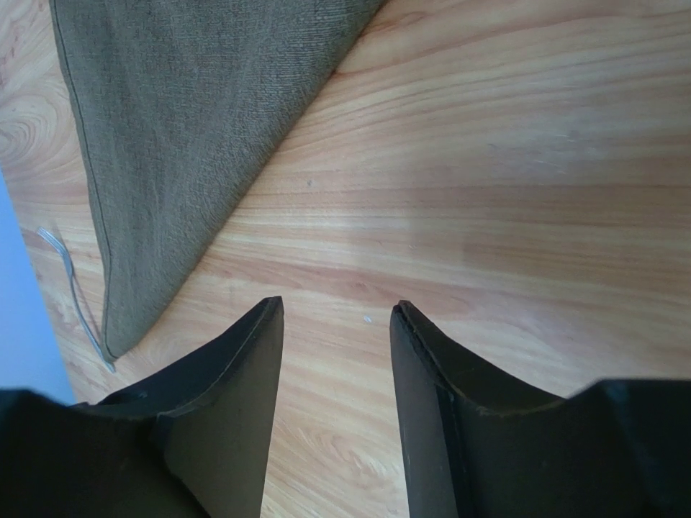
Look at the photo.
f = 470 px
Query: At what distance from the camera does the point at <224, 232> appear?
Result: approx. 26.1 centimeters
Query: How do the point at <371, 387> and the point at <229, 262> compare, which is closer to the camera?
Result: the point at <371, 387>
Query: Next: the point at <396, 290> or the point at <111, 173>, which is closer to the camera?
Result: the point at <396, 290>
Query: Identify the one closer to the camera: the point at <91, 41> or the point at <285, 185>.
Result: the point at <285, 185>
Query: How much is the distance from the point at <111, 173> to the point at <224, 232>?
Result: approx. 13.7 centimeters
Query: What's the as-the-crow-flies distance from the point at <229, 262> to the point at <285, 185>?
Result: approx. 7.4 centimeters
